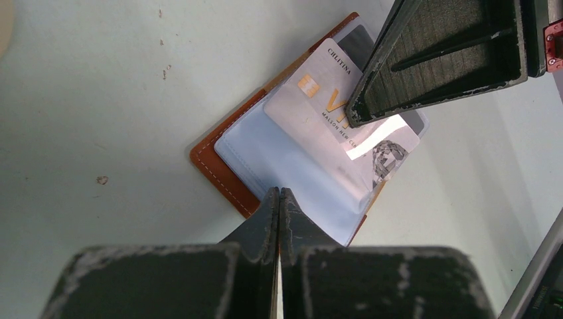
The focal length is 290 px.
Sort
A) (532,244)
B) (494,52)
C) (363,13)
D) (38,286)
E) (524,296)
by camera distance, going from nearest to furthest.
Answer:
(38,286)
(494,52)
(363,13)
(524,296)
(532,244)

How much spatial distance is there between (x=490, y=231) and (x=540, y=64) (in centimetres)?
20.0

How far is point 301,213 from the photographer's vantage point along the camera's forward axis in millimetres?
106

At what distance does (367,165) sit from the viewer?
0.571ft

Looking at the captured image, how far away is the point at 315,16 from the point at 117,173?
0.505ft

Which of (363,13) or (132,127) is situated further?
(363,13)

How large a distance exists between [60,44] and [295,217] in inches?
4.83

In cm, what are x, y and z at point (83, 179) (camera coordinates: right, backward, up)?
(-8.4, -11.9, -0.8)

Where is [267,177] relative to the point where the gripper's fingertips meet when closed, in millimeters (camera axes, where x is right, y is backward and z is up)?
(-6, -1, 9)

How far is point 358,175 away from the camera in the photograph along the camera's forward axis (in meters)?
0.171

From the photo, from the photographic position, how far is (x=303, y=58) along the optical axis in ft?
0.597

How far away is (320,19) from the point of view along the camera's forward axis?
0.632ft

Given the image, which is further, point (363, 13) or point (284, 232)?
point (363, 13)

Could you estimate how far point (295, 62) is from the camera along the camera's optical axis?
178mm

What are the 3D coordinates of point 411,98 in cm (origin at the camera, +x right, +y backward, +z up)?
(6.7, -14.7, 3.2)

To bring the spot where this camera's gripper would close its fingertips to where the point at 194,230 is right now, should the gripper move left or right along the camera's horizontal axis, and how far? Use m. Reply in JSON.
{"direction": "left", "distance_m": 0.041}

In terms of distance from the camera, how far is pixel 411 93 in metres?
0.146

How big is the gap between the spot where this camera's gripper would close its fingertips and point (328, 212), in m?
0.033

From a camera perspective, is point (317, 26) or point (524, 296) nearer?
point (317, 26)

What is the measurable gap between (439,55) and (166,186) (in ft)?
0.468

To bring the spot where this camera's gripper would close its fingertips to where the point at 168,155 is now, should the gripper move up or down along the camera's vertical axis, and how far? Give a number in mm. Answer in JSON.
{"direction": "up", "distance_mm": 20}

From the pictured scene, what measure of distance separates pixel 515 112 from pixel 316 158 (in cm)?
29.3

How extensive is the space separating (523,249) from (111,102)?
15.01 inches

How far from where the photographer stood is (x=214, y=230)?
0.142 meters

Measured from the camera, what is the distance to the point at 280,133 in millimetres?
158

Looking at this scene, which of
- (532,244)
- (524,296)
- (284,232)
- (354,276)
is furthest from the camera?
(532,244)

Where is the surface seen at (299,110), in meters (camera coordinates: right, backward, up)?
(0.009, -0.161, 0.028)
